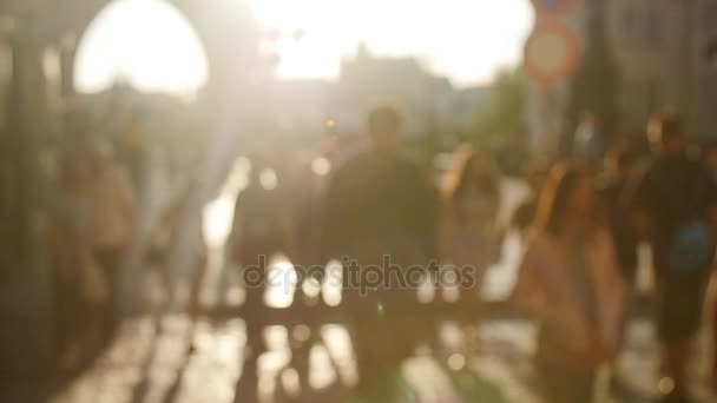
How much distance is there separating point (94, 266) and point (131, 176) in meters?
5.92

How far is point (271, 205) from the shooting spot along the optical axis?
7.61m

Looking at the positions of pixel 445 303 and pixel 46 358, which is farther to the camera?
pixel 445 303

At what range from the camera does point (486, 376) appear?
7.91 metres

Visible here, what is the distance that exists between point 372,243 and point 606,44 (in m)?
18.9

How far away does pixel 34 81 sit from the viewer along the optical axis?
14398 millimetres

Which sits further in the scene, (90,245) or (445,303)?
(445,303)

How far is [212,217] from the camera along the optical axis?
27828 millimetres

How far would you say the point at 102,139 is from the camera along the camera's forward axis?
9.59 metres

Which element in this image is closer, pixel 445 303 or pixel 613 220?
pixel 613 220

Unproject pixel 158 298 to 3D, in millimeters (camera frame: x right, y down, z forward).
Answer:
(-2107, 1026, 12117)

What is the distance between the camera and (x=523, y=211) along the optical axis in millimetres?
9547

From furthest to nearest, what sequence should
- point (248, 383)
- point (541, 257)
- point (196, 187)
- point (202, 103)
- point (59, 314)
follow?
point (202, 103) → point (196, 187) → point (59, 314) → point (248, 383) → point (541, 257)

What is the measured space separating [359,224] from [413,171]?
428 mm

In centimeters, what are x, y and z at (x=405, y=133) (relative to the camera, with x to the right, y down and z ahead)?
(27, -40, 672)

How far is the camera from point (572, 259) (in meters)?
4.95

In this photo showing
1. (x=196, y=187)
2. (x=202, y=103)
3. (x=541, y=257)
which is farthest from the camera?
(x=202, y=103)

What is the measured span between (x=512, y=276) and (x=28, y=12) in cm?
650

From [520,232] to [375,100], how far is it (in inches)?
127

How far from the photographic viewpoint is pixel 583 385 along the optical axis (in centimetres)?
494

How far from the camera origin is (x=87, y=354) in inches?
352

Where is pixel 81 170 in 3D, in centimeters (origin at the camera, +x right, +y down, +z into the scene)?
(-211, -24, 877)

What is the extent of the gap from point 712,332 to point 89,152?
15.8 ft
